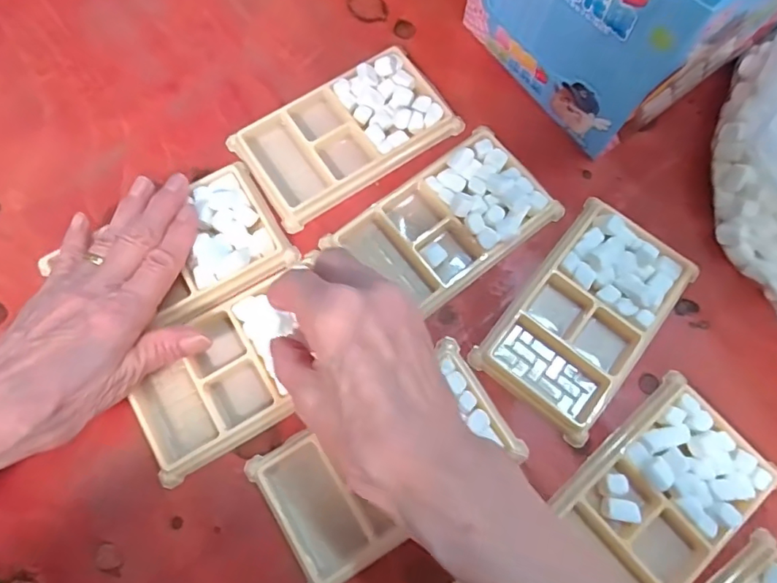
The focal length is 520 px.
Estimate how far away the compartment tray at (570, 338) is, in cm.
30.9
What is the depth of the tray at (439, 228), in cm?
32.3
